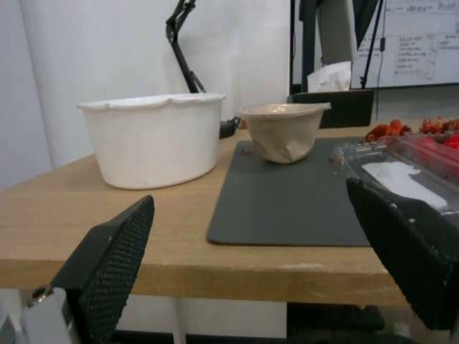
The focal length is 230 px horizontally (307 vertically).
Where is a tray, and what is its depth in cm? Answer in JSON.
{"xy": [406, 167], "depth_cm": 30.6}
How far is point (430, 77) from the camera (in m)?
2.289
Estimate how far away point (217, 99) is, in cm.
34.1
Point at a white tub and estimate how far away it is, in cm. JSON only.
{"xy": [152, 138], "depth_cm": 30.1}
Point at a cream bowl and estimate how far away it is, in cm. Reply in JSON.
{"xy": [285, 129], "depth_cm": 33.9}
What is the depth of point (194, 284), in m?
0.184
